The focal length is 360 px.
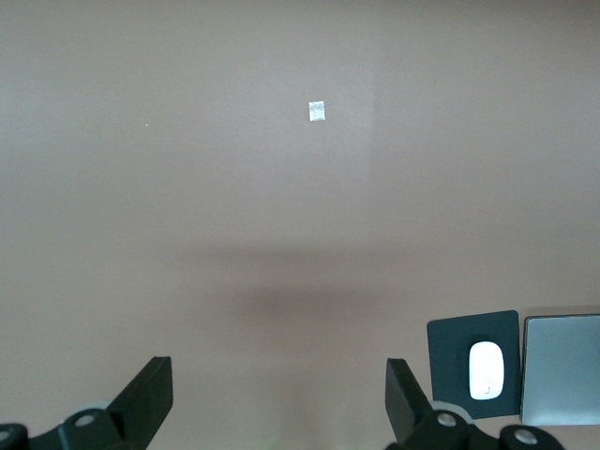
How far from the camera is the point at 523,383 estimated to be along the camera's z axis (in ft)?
2.138

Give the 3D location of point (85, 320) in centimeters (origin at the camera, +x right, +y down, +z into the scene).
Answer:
(-39.4, 16.5, 65.4)

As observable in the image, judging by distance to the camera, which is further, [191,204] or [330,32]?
[191,204]

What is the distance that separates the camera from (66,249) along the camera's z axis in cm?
63.2

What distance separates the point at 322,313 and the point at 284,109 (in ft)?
1.159

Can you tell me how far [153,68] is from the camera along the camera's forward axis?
1.893ft

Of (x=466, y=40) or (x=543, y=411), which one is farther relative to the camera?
(x=543, y=411)

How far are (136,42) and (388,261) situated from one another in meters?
0.542

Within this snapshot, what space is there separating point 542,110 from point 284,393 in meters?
0.653

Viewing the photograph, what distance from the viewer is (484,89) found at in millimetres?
572

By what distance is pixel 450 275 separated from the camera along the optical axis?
62.6 cm

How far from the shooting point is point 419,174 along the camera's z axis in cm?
59.8

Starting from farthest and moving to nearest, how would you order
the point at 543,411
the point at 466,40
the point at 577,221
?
the point at 543,411 → the point at 577,221 → the point at 466,40

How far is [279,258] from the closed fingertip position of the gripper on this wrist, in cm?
46.4

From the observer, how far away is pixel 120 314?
65.0 centimetres

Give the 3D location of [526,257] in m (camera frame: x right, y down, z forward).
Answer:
(0.383, 0.048, 0.617)

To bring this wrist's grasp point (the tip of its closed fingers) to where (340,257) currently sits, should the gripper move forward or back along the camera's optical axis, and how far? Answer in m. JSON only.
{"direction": "forward", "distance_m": 0.460}

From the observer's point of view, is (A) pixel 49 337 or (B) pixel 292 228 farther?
(A) pixel 49 337

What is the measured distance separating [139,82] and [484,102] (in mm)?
554

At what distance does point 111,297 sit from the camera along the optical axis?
645 mm

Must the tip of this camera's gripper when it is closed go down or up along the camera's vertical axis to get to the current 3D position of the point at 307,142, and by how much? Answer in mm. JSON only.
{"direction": "up", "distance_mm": 203}

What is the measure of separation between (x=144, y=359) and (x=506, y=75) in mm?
785

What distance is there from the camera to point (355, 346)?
651mm

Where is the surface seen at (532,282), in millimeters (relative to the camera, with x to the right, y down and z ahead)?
(397, 93, 625)

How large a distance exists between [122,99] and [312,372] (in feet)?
1.873

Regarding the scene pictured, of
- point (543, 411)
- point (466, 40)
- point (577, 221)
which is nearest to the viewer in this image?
point (466, 40)

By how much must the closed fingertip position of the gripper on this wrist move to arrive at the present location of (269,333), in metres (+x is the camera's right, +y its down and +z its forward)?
(-0.050, 0.124, 0.486)
